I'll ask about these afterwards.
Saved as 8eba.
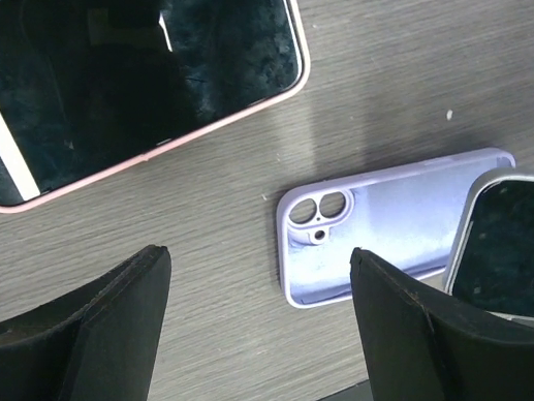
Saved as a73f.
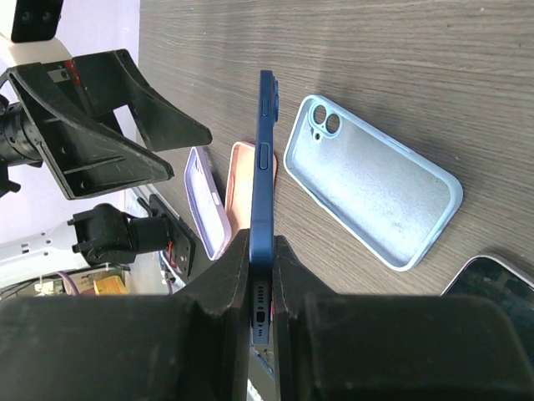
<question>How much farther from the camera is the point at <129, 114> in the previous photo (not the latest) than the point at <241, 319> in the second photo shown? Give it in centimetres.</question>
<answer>8.1 cm</answer>
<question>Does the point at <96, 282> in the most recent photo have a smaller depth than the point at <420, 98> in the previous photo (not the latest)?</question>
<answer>No</answer>
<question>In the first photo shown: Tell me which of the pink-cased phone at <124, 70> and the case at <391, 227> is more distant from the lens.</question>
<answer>The case</answer>
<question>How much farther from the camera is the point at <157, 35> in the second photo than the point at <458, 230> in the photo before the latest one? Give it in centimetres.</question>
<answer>39.8 cm</answer>
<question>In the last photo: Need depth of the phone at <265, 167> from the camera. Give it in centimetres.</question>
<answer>12.7 cm</answer>
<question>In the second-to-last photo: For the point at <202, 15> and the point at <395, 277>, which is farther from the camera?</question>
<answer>The point at <202, 15></answer>
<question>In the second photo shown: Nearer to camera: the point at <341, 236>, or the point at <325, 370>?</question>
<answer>The point at <325, 370></answer>
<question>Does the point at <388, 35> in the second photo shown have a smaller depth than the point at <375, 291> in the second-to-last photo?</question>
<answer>No</answer>
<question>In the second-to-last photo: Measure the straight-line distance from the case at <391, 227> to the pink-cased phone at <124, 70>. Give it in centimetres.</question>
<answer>17.0 cm</answer>
